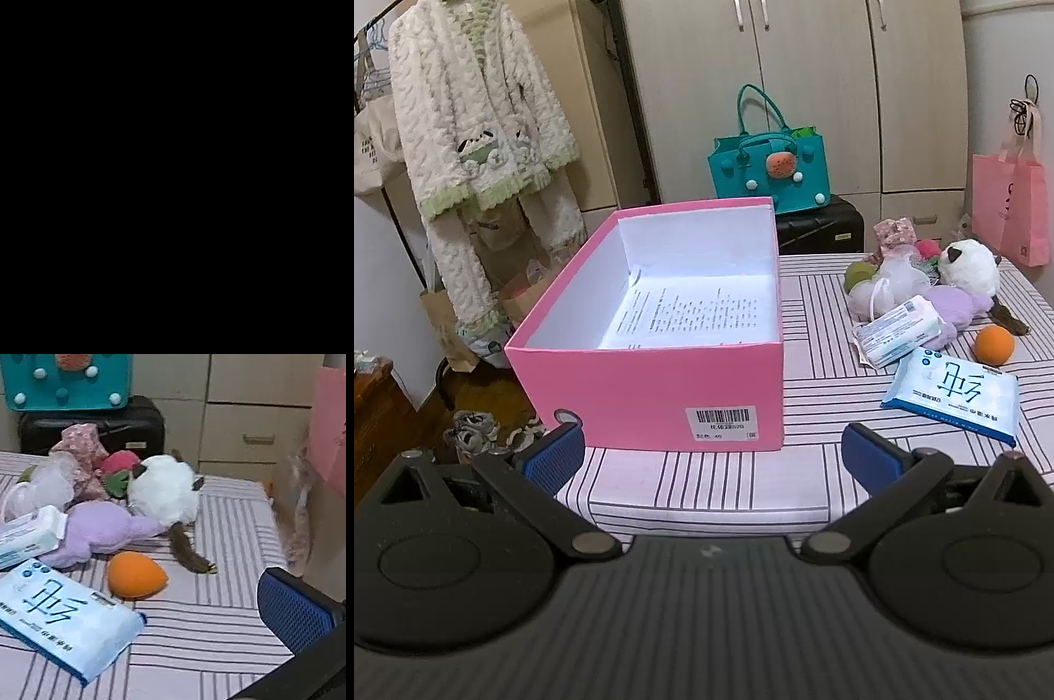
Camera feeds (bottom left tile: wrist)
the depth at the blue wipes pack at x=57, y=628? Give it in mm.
Approximately 341 mm.

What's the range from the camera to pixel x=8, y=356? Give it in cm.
Approximately 96.1 cm.

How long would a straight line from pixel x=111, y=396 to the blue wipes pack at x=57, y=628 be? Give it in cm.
That's roughly 80.5 cm.

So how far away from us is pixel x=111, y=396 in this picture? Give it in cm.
Depth: 105.1 cm.

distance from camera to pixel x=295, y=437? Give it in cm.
Roughly 138.3 cm.

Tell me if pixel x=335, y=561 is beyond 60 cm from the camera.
Yes

